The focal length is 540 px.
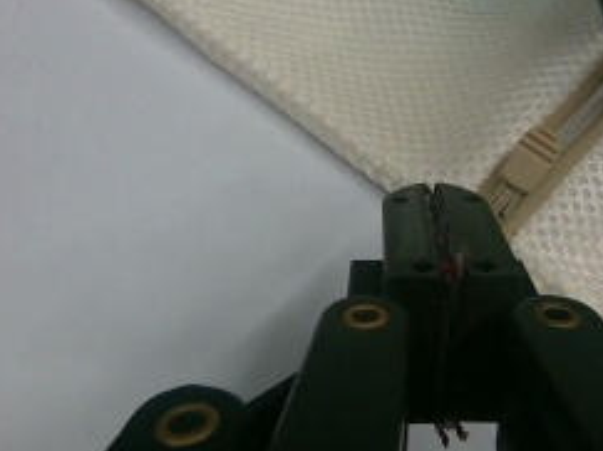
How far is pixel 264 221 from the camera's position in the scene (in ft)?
0.500

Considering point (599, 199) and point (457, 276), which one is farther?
point (599, 199)

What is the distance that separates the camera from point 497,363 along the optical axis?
7.1 centimetres

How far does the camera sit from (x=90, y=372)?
0.133 meters

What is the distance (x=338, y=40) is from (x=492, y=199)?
3.30 inches

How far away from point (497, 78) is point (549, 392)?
143mm

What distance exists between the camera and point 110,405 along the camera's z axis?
0.129m

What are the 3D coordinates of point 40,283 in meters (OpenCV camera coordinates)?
(-0.064, 0.015, 0.146)

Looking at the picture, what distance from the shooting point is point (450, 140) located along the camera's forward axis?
159 mm

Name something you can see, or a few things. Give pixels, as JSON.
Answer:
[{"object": "cream mesh laundry bag", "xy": [437, 43]}]

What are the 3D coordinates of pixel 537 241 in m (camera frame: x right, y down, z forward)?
(0.061, 0.004, 0.134)

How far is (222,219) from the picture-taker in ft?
0.503

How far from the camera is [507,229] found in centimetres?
13.2

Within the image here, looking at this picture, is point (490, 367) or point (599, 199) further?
point (599, 199)

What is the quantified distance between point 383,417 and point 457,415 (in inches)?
1.09

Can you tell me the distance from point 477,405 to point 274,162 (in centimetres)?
10.5

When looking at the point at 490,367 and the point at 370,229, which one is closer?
the point at 490,367

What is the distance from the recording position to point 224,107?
0.175 m
